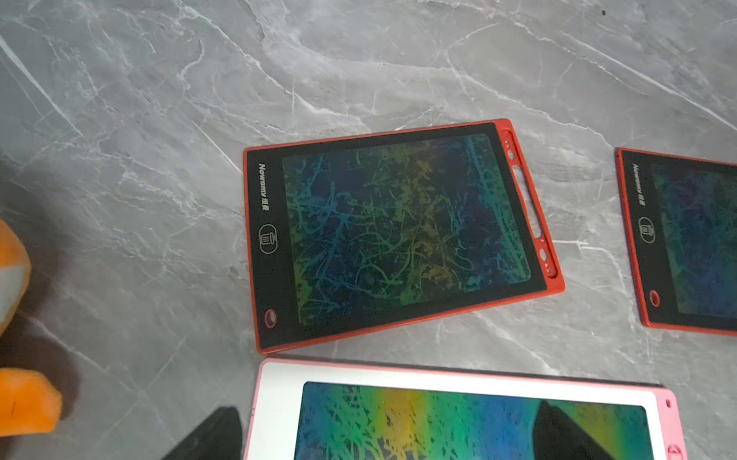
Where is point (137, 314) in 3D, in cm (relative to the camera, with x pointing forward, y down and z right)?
(23.2, 5.1, -14.8)

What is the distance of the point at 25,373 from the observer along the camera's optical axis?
0.20 meters

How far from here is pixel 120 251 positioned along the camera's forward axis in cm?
24.5

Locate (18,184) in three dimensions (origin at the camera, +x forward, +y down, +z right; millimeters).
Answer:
(261, -30, -245)

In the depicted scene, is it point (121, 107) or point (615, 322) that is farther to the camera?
point (121, 107)

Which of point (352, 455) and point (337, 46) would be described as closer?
point (352, 455)

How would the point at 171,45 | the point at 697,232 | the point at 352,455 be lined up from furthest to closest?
1. the point at 171,45
2. the point at 697,232
3. the point at 352,455

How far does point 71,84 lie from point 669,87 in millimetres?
530

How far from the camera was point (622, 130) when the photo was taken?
285 millimetres

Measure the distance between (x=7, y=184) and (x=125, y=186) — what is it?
0.256ft

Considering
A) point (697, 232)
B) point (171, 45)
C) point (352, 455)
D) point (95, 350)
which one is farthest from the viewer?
point (171, 45)

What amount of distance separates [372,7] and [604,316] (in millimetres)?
325

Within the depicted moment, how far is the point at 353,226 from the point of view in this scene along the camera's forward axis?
9.89 inches

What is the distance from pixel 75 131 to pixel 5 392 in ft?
0.57

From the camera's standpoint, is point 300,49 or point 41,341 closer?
point 41,341

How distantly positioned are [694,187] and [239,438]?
1.215 ft

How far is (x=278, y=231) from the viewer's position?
0.25 meters

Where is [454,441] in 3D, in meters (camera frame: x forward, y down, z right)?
(0.206, 0.125, 0.055)

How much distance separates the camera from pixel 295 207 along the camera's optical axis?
0.26 meters

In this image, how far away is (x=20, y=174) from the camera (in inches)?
10.37

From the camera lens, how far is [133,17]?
1.032ft

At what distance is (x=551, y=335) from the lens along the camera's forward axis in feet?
0.75
